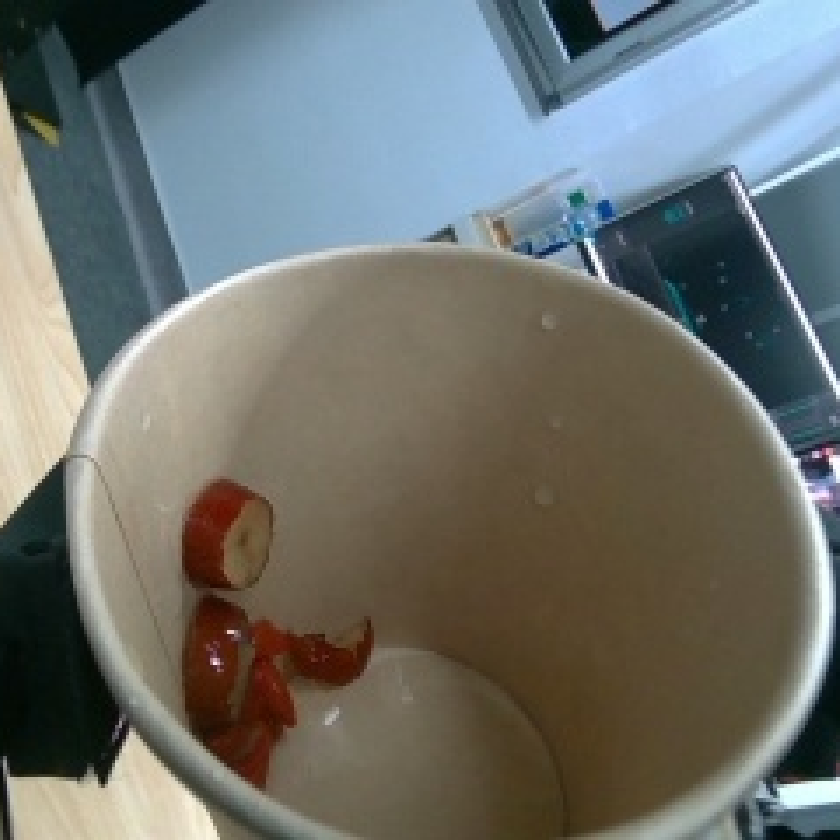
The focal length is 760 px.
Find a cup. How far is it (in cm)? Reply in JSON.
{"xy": [467, 526], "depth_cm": 13.1}
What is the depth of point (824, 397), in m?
1.568
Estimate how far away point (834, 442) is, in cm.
154.7
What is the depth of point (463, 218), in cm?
143.9
